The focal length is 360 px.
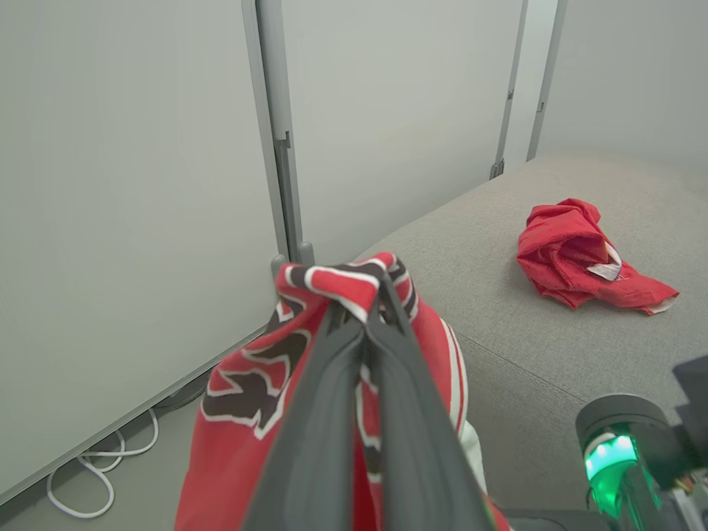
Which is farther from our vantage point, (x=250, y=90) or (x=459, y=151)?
(x=459, y=151)

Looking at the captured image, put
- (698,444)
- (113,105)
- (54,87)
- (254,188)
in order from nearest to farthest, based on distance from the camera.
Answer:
(698,444)
(54,87)
(113,105)
(254,188)

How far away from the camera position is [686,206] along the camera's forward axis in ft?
2.188

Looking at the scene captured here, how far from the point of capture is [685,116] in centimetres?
96.8

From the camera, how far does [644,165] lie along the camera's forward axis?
89.2 cm

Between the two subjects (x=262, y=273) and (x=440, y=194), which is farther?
(x=440, y=194)

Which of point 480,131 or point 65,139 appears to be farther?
point 480,131

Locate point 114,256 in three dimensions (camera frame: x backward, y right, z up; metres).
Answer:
(-0.573, -0.372, 0.014)

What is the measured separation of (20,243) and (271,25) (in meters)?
0.512

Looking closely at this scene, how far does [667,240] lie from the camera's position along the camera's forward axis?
0.554 meters

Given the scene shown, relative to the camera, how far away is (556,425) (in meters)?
0.370

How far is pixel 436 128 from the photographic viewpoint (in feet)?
3.607

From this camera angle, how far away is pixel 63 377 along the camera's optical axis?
22.78 inches

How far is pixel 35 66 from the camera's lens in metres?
0.427

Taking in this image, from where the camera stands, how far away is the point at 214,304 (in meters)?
0.744

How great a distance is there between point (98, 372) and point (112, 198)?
0.972ft

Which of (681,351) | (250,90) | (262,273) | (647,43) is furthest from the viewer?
(647,43)

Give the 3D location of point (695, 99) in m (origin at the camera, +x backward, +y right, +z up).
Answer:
(-0.936, 0.992, 0.484)

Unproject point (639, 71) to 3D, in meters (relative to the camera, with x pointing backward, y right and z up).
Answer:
(-1.012, 0.882, 0.599)

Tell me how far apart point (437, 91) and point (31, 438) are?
1185 mm

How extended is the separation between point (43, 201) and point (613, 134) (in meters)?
1.498

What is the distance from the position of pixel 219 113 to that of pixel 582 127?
1.230 meters

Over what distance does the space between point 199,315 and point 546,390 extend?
2.034 feet
